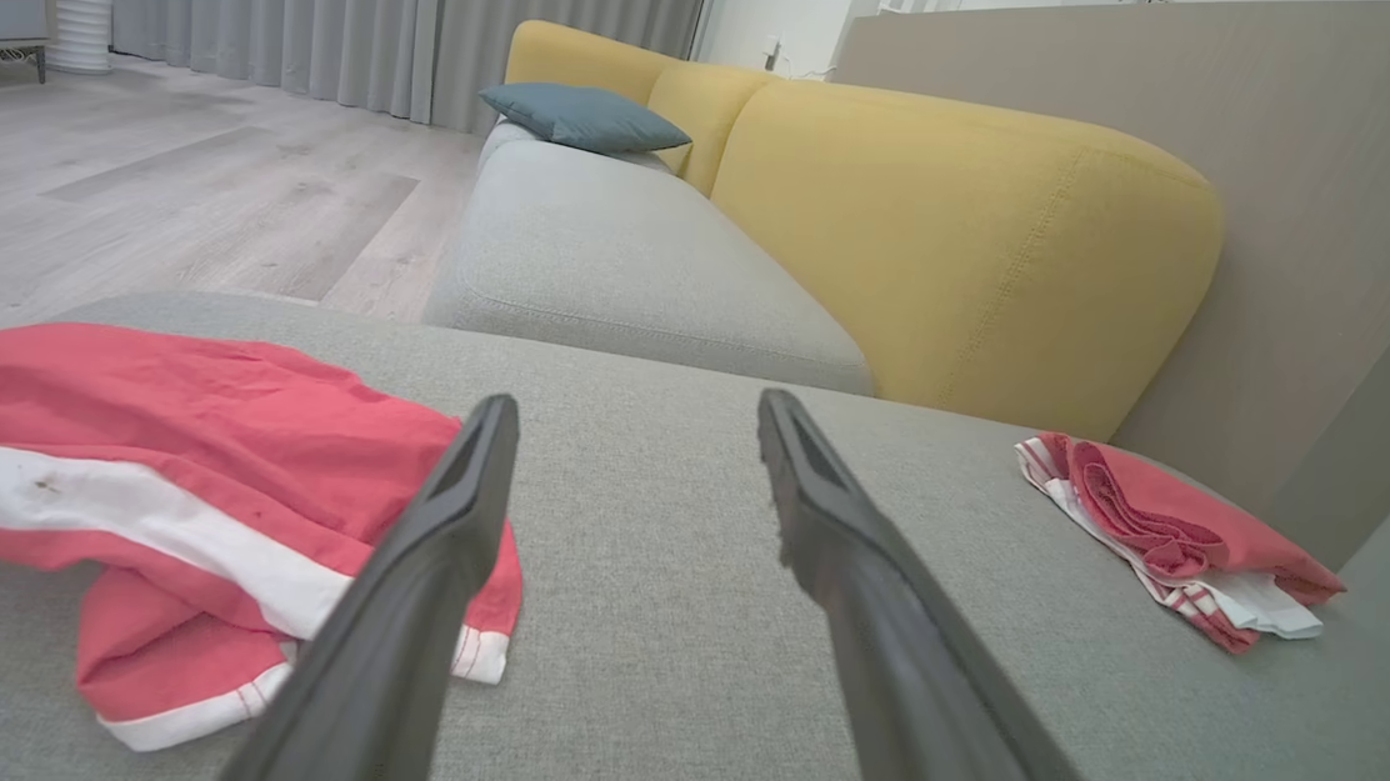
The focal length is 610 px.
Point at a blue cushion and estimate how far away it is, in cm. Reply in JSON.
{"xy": [593, 120], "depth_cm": 168.0}
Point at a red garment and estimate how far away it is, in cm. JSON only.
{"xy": [1193, 535], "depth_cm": 37.6}
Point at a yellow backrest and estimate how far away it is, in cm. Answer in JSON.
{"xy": [999, 235], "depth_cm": 69.0}
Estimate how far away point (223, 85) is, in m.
3.014
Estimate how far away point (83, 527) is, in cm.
19.3
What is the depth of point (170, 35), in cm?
312.5
